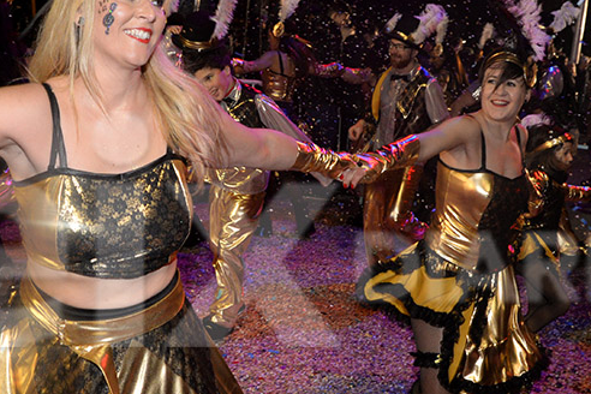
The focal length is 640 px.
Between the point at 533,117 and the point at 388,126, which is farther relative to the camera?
the point at 388,126

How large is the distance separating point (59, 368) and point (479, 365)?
1920mm

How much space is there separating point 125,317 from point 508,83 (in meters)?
2.26

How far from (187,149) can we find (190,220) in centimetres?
23

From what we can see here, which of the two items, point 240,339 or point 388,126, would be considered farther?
point 388,126

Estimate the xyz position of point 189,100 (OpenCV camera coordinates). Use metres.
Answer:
(-0.37, -0.33, 2.15)

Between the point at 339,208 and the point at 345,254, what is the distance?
2223 mm

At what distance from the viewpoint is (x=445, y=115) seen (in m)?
6.62

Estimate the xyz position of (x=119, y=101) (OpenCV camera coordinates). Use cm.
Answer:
(-56, -30, 196)

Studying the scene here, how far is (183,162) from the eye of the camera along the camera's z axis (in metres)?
2.08

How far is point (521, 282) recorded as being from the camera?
6.44m

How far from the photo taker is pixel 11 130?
65.9 inches

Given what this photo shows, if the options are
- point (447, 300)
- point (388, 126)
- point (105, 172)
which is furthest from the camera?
point (388, 126)

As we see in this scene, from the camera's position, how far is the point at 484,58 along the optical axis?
3.36 meters

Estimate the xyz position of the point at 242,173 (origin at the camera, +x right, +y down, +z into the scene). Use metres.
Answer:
(-0.38, -0.17, 4.50)

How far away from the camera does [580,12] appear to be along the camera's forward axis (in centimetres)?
1352

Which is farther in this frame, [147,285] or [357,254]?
[357,254]

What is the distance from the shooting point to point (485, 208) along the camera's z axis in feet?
10.3

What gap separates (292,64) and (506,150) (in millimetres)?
5497

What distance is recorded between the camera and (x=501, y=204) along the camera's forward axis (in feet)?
10.4

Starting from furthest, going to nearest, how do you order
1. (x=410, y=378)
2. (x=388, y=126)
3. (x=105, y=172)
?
(x=388, y=126)
(x=410, y=378)
(x=105, y=172)

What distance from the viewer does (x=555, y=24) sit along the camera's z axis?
5.03 meters

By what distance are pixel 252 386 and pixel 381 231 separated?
9.03 ft
